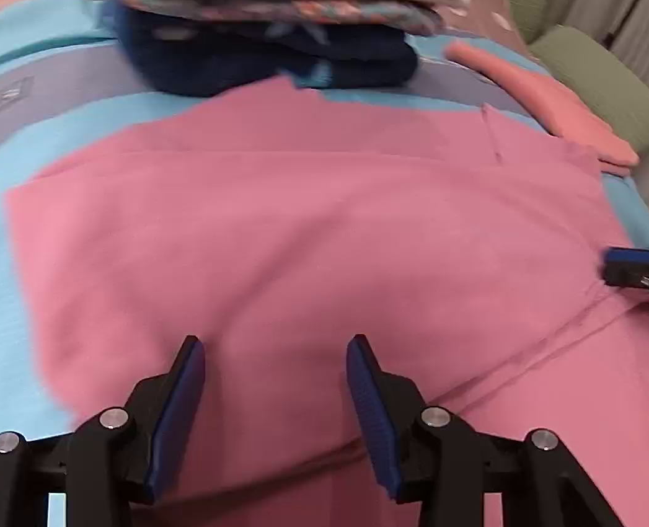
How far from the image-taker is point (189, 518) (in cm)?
9.0

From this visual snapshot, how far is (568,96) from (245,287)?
539 mm

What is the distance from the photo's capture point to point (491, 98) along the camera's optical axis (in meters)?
0.344

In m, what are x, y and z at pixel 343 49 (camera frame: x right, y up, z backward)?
(0.016, 0.137, -0.219)

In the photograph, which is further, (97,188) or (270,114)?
(270,114)

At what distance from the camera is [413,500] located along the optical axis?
6.7 cm

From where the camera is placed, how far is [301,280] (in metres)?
0.147

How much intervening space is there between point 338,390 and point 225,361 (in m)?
0.040

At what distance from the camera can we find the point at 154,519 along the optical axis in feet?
0.283

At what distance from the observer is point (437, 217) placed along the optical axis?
192 millimetres

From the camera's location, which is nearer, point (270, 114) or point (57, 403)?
point (57, 403)

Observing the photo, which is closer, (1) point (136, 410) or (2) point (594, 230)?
(1) point (136, 410)

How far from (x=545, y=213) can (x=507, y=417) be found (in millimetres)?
157

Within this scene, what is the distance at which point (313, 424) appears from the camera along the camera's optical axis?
0.117m

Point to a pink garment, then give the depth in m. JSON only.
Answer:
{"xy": [313, 243], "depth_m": 0.158}

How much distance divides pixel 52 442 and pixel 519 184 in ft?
0.939

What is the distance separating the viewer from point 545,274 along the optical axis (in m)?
0.197

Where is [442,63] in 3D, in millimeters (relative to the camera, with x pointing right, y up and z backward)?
(139, 221, -373)
